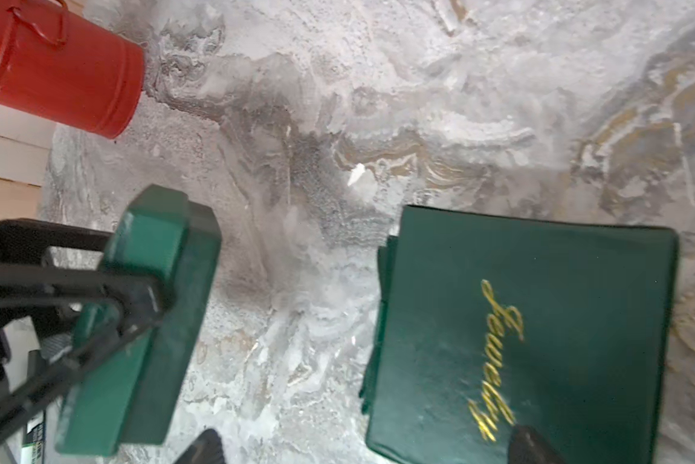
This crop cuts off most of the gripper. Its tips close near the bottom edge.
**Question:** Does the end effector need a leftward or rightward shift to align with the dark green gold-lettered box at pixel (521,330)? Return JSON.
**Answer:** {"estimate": "right"}

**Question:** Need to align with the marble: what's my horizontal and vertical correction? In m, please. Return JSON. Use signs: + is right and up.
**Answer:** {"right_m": 0.11, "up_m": 0.08}

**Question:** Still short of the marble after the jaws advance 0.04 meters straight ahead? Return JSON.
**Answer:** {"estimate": true}

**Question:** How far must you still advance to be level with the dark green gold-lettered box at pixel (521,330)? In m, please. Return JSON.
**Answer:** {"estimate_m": 0.03}

